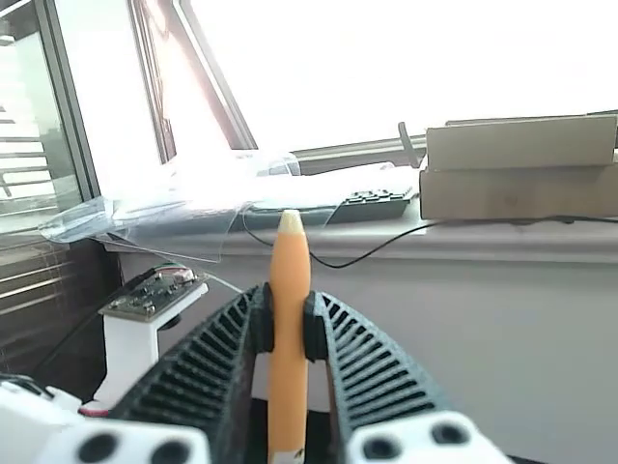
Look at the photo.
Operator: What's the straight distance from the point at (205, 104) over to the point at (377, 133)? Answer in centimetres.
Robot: Around 33.3cm
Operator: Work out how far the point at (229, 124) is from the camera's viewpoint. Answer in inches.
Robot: Around 33.9in
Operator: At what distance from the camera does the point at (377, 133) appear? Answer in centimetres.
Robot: Around 83.2cm
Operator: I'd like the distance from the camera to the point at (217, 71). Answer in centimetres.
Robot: Around 82.1cm
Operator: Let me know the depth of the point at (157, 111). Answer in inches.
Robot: Around 30.1in
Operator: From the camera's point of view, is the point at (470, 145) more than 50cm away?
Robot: No
